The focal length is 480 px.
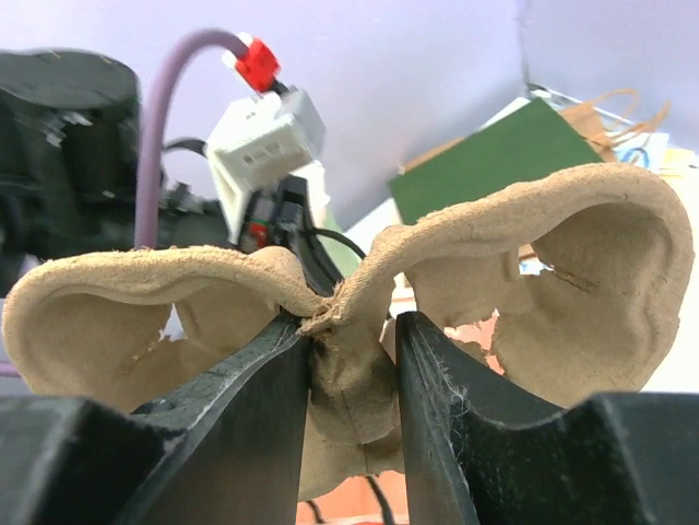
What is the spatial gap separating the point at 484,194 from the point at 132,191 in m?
0.513

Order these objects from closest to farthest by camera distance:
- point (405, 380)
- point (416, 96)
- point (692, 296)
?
point (405, 380) → point (692, 296) → point (416, 96)

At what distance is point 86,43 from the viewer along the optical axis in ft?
1.709

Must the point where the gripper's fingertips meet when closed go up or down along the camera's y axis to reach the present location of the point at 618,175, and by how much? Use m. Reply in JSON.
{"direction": "up", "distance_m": 0.038}

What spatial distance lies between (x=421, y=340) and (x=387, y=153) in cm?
72.9

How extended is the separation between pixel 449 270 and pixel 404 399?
4.1 centimetres

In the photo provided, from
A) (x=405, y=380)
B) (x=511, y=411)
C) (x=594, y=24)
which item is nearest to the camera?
(x=511, y=411)

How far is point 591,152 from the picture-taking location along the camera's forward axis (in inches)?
23.48

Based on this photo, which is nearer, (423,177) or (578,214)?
(578,214)

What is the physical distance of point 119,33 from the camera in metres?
0.531

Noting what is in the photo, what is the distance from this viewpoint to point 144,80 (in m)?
0.568

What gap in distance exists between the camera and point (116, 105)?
216 mm

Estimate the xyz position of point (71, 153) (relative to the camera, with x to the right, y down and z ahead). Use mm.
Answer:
(-127, -50, 218)

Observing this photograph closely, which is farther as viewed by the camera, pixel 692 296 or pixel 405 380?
pixel 692 296

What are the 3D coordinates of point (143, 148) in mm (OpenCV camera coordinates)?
(-99, -55, 230)

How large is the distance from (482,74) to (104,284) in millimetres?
815

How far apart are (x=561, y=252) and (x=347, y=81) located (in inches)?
24.11

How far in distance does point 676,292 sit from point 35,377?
191 millimetres

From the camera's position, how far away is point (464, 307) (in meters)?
0.147

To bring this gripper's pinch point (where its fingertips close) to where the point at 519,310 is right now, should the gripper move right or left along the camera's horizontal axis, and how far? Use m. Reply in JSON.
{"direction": "right", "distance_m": 0.056}

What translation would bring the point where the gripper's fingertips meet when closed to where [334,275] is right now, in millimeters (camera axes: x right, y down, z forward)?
(-10, -10, 155)

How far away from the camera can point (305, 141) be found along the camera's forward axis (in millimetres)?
214

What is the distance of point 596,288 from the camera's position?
0.144 meters

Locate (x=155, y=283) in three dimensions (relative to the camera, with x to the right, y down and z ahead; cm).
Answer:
(-4.9, 0.5, 12.2)

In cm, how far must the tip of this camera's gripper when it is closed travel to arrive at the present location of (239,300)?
3.5

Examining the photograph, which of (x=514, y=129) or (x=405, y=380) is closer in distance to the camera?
(x=405, y=380)

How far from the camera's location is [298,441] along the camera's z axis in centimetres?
11.1
